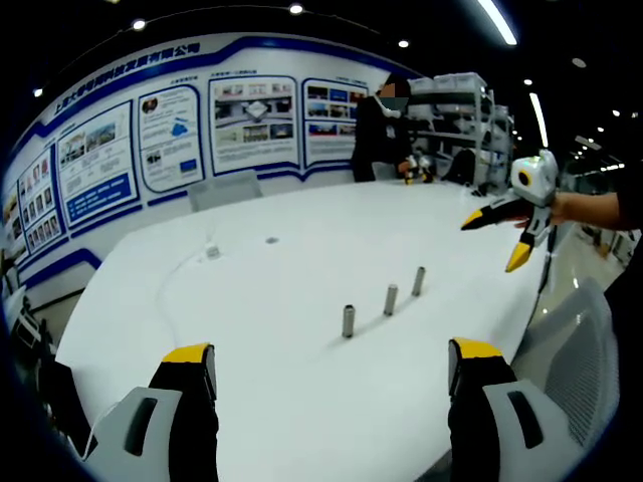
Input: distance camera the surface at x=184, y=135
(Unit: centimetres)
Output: 149.7 cm
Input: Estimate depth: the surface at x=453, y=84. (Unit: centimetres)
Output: 155.0 cm
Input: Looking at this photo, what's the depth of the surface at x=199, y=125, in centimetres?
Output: 153.7 cm
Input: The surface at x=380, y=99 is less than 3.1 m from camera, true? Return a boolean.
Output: True
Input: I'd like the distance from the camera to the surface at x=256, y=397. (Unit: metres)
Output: 0.199 m
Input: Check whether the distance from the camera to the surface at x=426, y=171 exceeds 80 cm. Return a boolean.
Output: True
